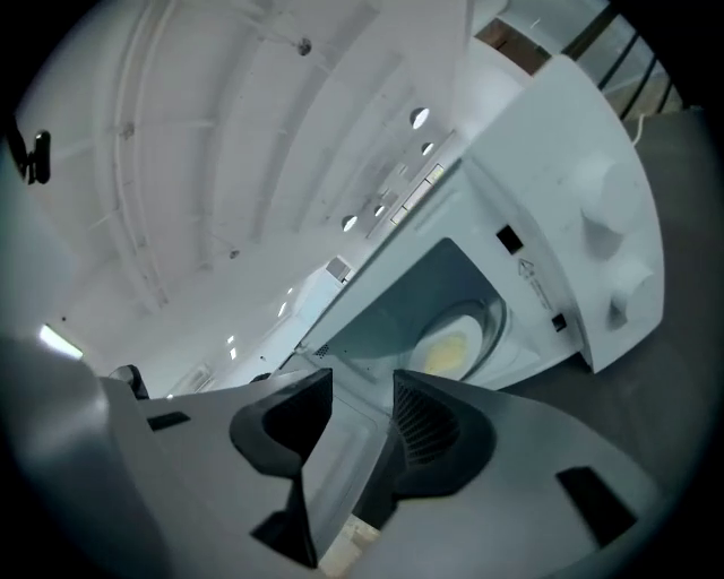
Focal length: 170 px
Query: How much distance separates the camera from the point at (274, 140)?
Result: 223.3 centimetres.
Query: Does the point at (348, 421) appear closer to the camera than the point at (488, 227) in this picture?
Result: No
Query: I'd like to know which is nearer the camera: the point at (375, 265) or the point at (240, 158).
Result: The point at (375, 265) sits closer.
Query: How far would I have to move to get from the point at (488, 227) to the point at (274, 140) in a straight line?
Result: About 370.3 centimetres apart.
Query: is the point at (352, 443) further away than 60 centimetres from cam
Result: No
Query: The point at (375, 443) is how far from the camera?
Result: Roughly 25.1 centimetres from the viewpoint.
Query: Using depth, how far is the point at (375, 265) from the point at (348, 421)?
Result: Somewhere around 28.0 centimetres.
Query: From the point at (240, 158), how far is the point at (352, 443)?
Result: They're about 357.6 centimetres apart.
